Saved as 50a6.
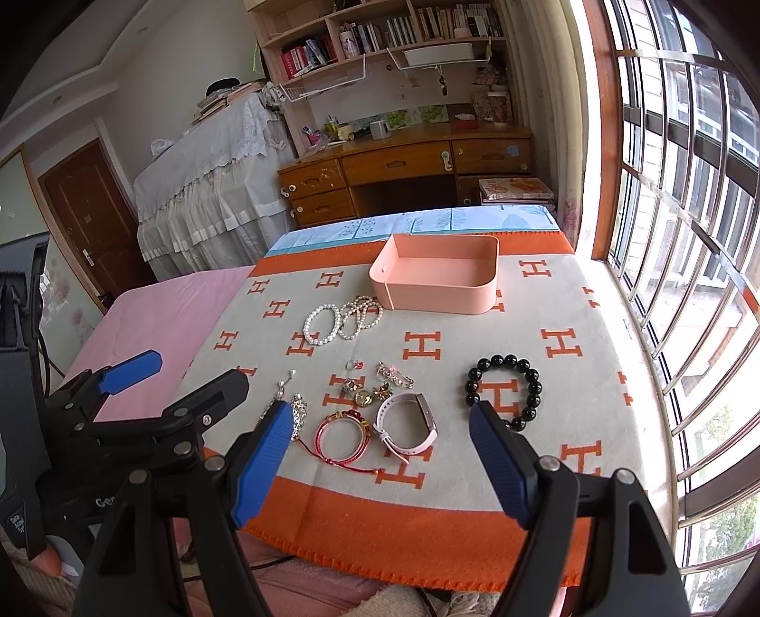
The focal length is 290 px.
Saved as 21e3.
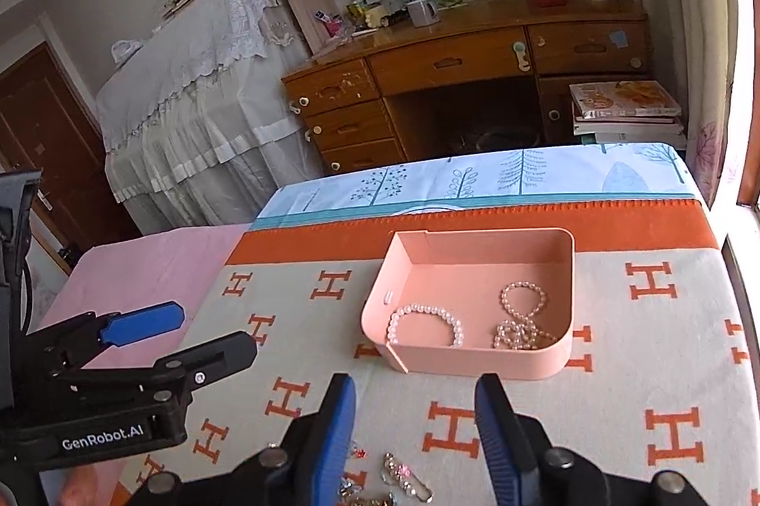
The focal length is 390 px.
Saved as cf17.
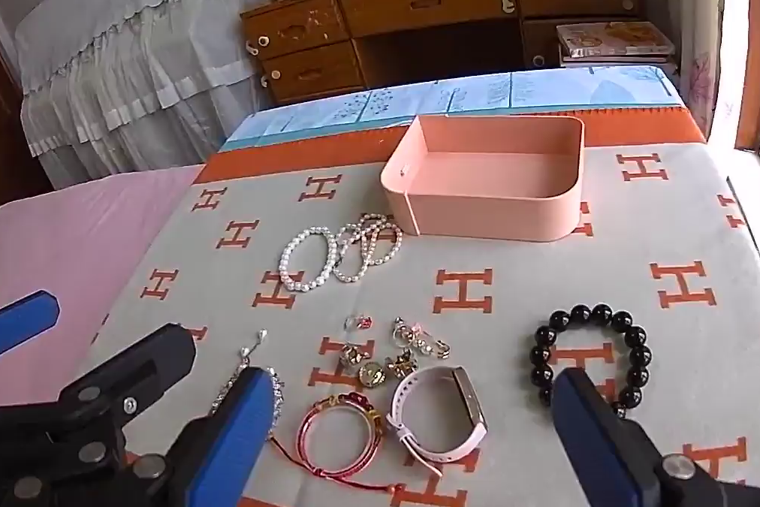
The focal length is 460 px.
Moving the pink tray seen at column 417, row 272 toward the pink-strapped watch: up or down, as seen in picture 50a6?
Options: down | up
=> down
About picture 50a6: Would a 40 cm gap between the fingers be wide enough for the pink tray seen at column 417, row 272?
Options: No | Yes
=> Yes
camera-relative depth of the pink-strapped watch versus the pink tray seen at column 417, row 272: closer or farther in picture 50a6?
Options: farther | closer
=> closer
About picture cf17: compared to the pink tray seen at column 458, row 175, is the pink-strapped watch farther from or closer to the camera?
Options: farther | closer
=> closer
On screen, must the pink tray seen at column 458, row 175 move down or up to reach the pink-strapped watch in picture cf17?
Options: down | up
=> down
